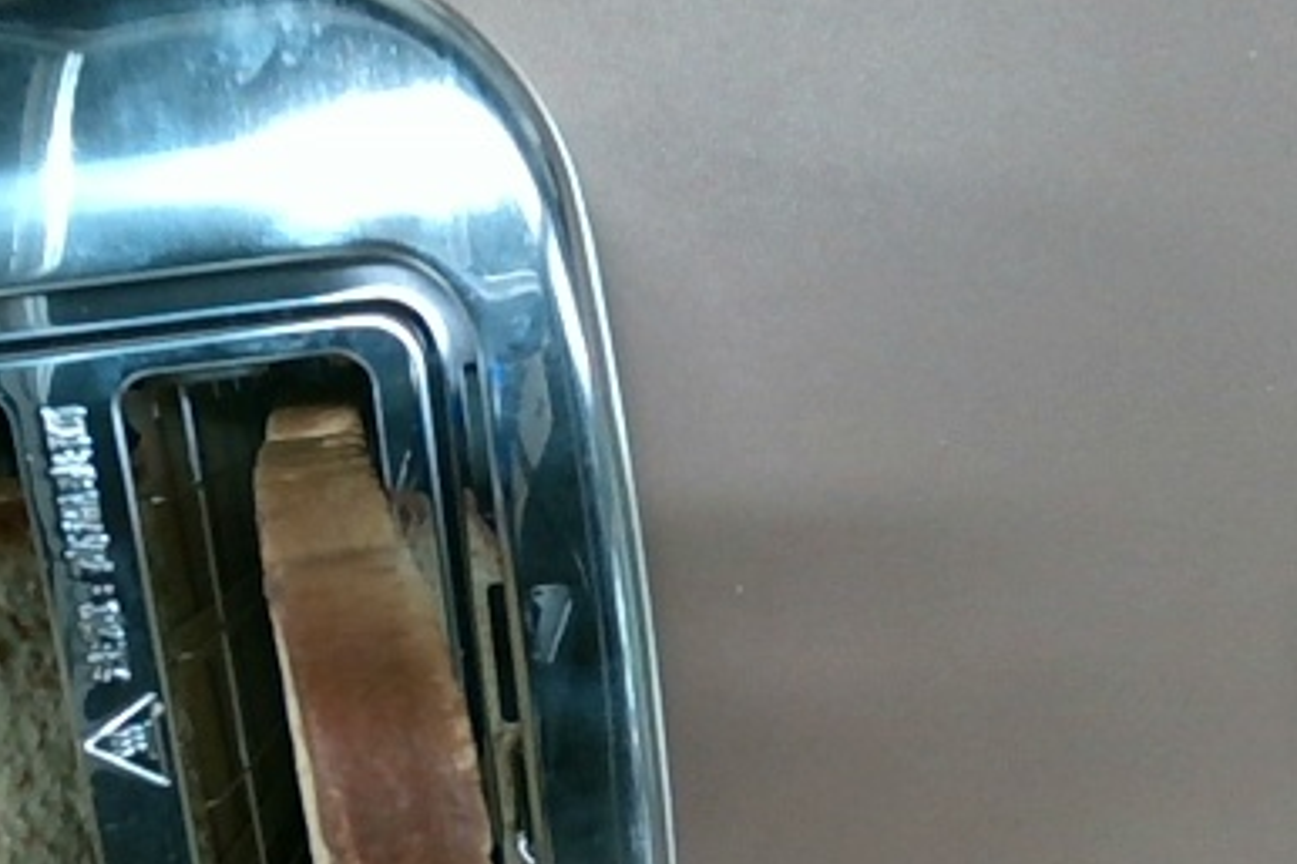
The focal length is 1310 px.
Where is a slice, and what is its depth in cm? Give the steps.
Position in the image: (384, 754)
Opposite edges: (311, 842), (486, 813)
Apparent span = sqrt((486 - 311)^2 + (842 - 813)^2) = 177 px
Real span: about 2.0 cm
Depth = focal length * real span / apparent span = 1310 * 2.0 / 177 = 14.8 cm
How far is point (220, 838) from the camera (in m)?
0.20
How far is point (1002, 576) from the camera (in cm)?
36.5
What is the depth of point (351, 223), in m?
0.17
